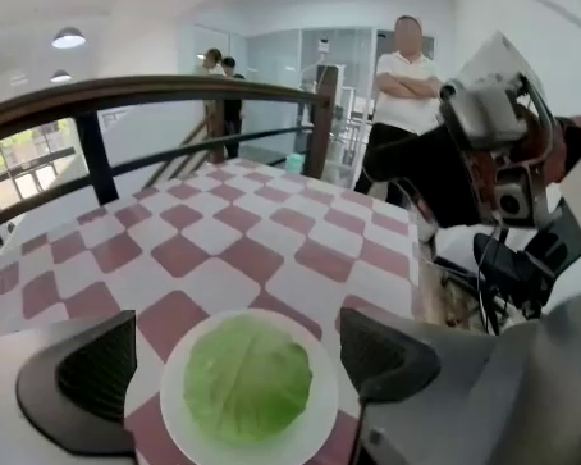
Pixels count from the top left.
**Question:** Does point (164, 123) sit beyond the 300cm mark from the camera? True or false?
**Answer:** False.

